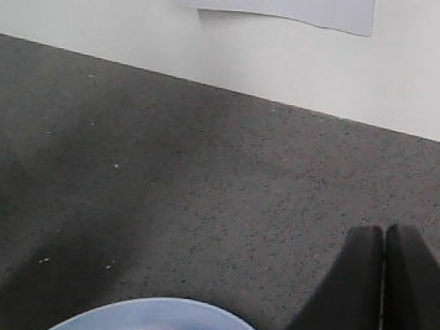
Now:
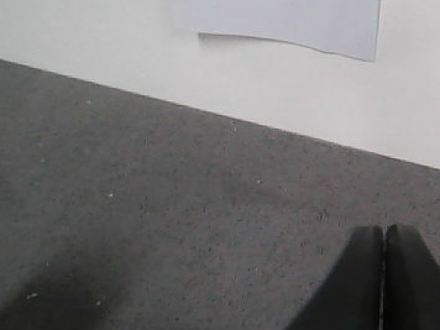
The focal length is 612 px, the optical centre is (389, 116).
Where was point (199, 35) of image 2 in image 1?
[199, 11]
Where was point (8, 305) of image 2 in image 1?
[21, 269]
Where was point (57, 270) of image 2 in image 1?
[67, 236]
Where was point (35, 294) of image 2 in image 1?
[47, 259]
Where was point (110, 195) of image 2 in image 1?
[115, 166]
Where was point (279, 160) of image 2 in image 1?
[279, 131]
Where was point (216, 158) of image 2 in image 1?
[217, 130]
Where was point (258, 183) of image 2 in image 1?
[259, 154]
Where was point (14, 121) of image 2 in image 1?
[18, 94]
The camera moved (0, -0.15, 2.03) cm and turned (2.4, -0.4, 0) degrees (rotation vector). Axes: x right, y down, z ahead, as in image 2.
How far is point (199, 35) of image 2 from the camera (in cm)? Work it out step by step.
Match in image 1: (199, 11)
Lens distortion: small
Corrected for the turn = (199, 11) rotated by (-2.4, 0.4, 0) degrees = (205, 37)
Shift in x = 205 - 199 = 6 px, too small to triangulate
Depth by eye ≈ 65.2 cm
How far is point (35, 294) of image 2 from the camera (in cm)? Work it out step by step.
Match in image 1: (47, 259)
Lens distortion: small
Corrected for the turn = (47, 259) rotated by (-2.4, 0.4, 0) degrees = (49, 286)
Shift in x = 49 - 35 = 14 px
Pixels from centre = 49 - 389 = -340 px
Depth = (focal length × move right - pixels from centre × move ahead) / shift = (612 × 0 - (-340) × 2.03) / 14 = (0 - (-690.2)) / 14 = 690.2 / 14 = 49.3 cm
